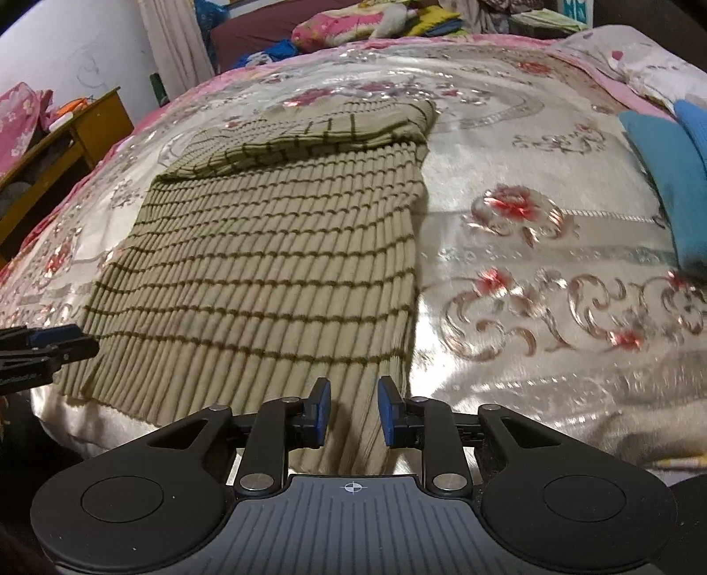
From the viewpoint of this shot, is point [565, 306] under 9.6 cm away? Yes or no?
no

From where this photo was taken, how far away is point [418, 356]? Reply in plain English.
The camera sees point [418, 356] at a depth of 19.0 cm.

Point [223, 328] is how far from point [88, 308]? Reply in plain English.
The Euclidean distance from point [88, 308] to point [223, 328] measures 20.0 cm.

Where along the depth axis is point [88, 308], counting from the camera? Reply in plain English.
Seen from the camera, point [88, 308] lies at a depth of 27.1 cm.

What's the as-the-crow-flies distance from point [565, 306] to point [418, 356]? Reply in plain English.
The direct distance between point [565, 306] and point [418, 356] works out to 10.8 cm.

